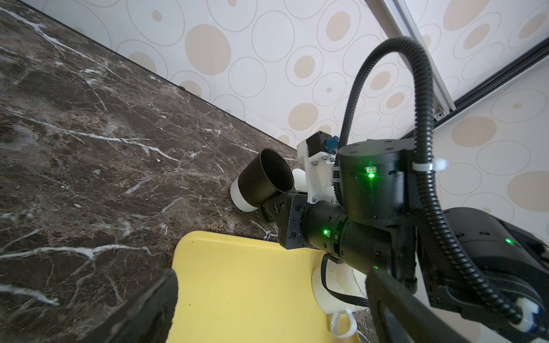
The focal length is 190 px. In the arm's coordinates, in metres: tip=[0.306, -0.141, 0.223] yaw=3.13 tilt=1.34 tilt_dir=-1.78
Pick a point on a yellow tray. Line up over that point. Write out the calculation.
Yellow tray: pixel (246, 298)
Spot straight below the gripper: (145, 340)
Gap right in the image: about 0.123 m
Gap up in the image: about 0.056 m
Image right, in the arm's axes = (cos(yaw), sin(yaw)) = (cos(3.13), sin(3.13)) = (-1.000, 0.012)
Image up, in the arm's axes = (-sin(yaw), cos(yaw)) = (-0.012, -1.000)
Move = gap right * image right + gap up * image up = 0.123 * (-1.000, 0.012) + 0.056 * (-0.012, -1.000) = (-0.124, -0.055) m
Target = tip + move = (0.306, -0.141) + (-0.124, -0.055) = (0.182, -0.196) m
Distance to move = sqrt((-0.124)^2 + (-0.055)^2) = 0.136 m
Lined up before the move (within 0.02 m)? 0.136 >= 0.02, so no
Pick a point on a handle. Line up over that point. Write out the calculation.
Handle: pixel (336, 316)
Spot straight below the gripper: (145, 340)
Gap right in the image: about 0.313 m
Gap up in the image: about 0.051 m
Image right, in the arm's axes = (cos(yaw), sin(yaw)) = (cos(3.13), sin(3.13)) = (-1.000, 0.012)
Image up, in the arm's axes = (-sin(yaw), cos(yaw)) = (-0.012, -1.000)
Move = gap right * image right + gap up * image up = 0.313 * (-1.000, 0.012) + 0.051 * (-0.012, -1.000) = (-0.314, -0.047) m
Target = tip + move = (0.306, -0.141) + (-0.314, -0.047) = (-0.008, -0.188) m
Distance to move = sqrt((-0.314)^2 + (-0.047)^2) = 0.317 m
Lined up before the move (within 0.02 m)? 0.317 >= 0.02, so no
